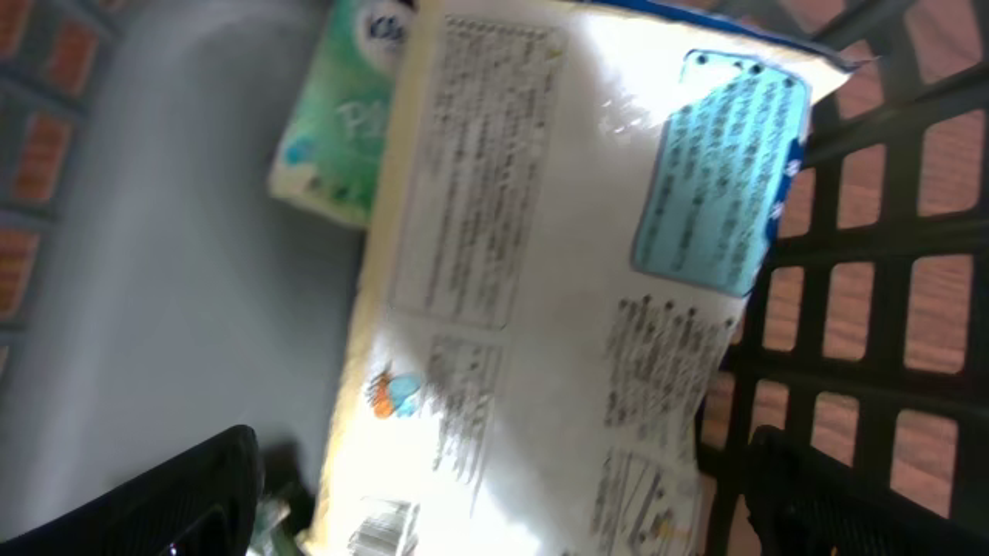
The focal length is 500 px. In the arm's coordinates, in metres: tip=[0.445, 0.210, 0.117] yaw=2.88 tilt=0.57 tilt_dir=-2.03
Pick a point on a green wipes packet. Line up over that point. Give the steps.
Green wipes packet: pixel (325, 170)
Going straight down, the gripper lands at: (474, 415)
Offset right in the picture ≈ -0.048 m
Offset up in the picture ≈ 0.073 m
Picture right, in the arm's axes = (cos(yaw), sin(yaw)) = (cos(2.88), sin(2.88)) = (-0.966, 0.259)
Picture up, in the arm's axes = (-sin(yaw), cos(yaw)) = (-0.259, -0.966)
Move = offset right · picture right + offset up · picture up = -0.048 · (-0.966, 0.259) + 0.073 · (-0.259, -0.966) = (0.027, -0.083) m
Goal = tip + move = (0.445, 0.210) + (0.027, -0.083) = (0.472, 0.127) m
Distance to move = √(0.027² + (-0.083)²) = 0.087 m
Lined up already (within 0.02 m)? 0.087 ≥ 0.02, so no
